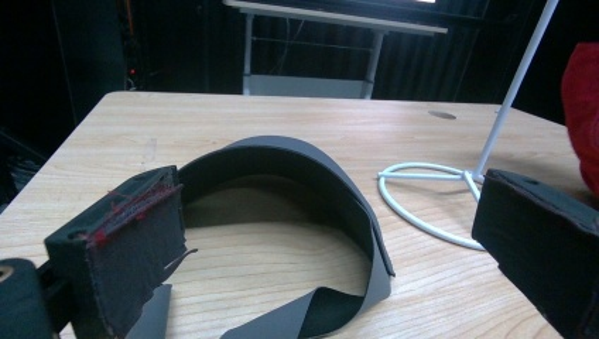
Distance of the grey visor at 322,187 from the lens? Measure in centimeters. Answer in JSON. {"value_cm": 18}
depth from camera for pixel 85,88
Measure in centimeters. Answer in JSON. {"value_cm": 127}
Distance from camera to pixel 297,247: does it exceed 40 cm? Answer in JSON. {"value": false}
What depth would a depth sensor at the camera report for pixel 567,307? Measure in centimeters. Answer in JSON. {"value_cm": 7}
